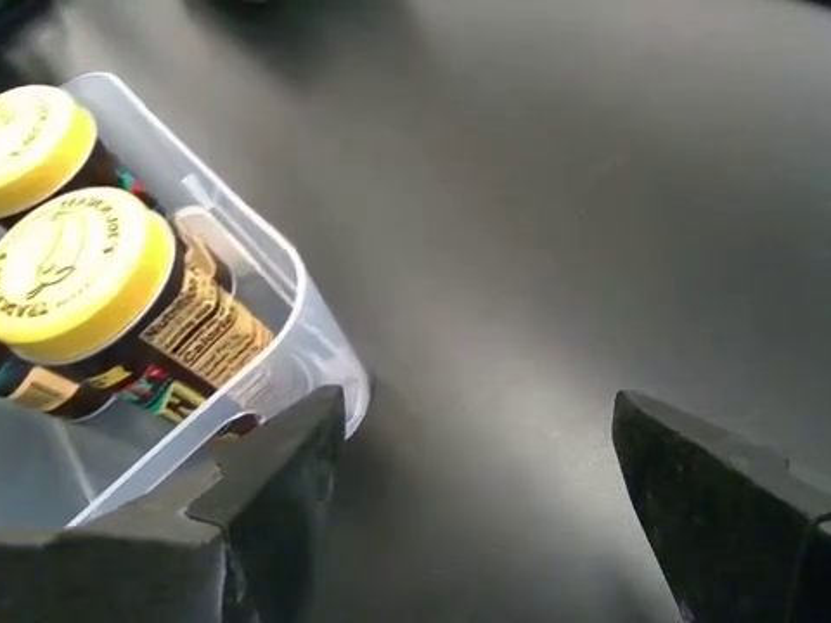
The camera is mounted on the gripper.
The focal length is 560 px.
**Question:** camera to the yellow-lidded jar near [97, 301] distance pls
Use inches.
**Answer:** Approx. 5.4 inches.

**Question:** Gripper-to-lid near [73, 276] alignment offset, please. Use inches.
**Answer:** Left by 4.0 inches and up by 0.6 inches.

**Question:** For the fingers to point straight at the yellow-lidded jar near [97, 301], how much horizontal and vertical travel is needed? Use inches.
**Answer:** Left by 3.7 inches and up by 0.4 inches.

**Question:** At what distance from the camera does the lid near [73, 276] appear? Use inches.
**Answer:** Approx. 5.5 inches.

